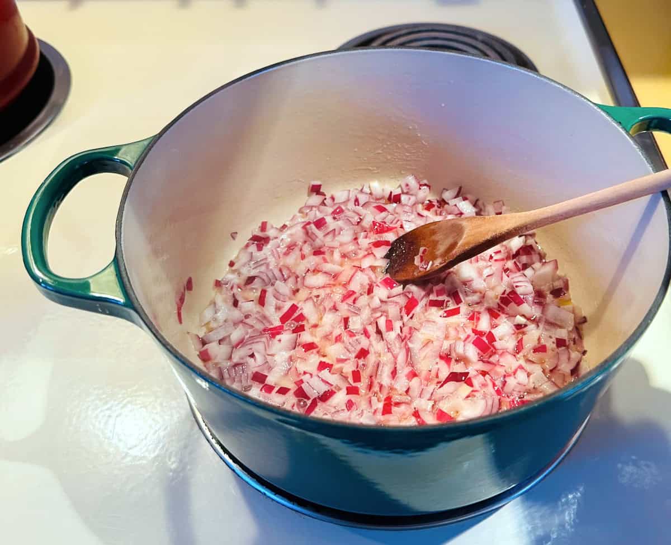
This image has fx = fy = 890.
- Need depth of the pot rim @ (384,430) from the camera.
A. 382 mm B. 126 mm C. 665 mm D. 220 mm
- A
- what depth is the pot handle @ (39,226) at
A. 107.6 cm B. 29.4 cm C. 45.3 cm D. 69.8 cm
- C
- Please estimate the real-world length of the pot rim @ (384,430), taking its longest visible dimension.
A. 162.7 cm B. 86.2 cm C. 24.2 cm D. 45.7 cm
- C
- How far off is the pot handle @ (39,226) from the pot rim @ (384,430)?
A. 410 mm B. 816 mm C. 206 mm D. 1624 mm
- C
